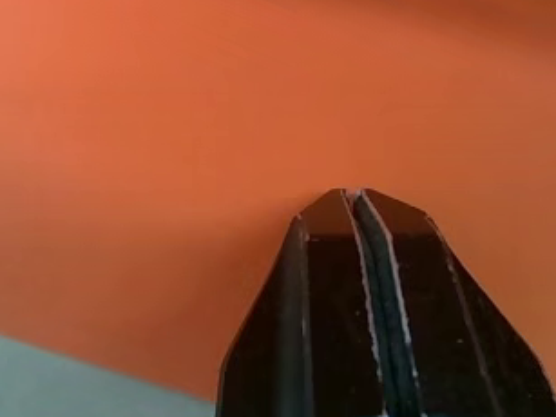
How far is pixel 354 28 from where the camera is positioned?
0.11 m

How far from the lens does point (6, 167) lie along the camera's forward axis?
0.10 metres

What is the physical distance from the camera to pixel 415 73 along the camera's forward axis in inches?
4.19

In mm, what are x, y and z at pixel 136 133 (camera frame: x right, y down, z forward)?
(-20, -11, 104)

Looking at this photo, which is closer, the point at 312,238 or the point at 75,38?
the point at 312,238

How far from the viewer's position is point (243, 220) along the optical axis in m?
0.10

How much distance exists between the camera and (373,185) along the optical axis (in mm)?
102

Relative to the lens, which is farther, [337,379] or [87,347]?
[87,347]

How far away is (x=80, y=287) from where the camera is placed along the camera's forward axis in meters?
0.10

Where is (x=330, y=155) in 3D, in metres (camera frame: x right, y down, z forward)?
(0.008, -0.008, 0.103)

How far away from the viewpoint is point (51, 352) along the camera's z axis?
0.10 meters

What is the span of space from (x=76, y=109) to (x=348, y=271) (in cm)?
5.3

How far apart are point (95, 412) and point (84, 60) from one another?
0.05 m

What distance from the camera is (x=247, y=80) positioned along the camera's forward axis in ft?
0.35

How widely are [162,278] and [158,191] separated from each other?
0.01m

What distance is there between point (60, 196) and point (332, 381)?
55 mm

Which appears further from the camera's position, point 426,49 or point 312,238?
point 426,49

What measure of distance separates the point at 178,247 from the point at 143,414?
0.02 m

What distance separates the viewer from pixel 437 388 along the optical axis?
6.1 centimetres

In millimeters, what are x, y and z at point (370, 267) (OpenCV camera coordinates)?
(10, 6, 74)
